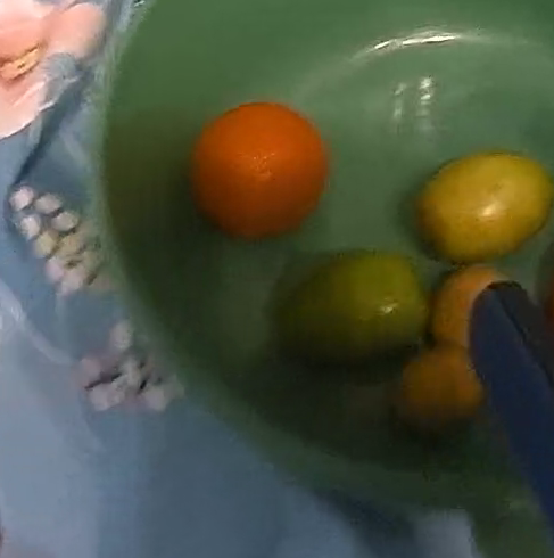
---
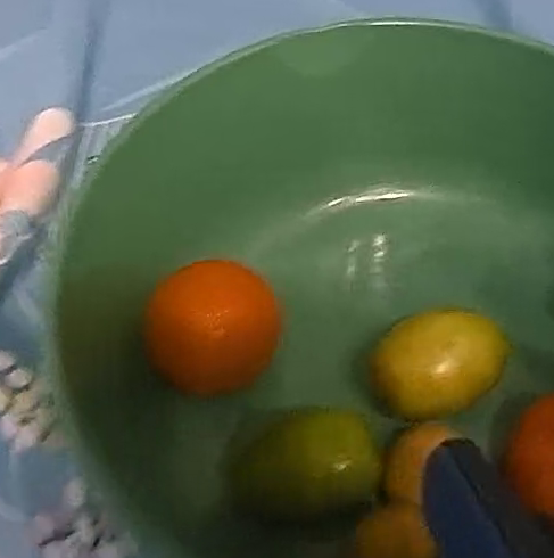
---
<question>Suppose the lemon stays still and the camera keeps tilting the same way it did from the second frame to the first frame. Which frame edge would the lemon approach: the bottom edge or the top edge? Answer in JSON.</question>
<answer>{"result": "the top edge"}</answer>
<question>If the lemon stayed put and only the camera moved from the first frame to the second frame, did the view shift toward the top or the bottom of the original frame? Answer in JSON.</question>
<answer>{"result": "the top"}</answer>
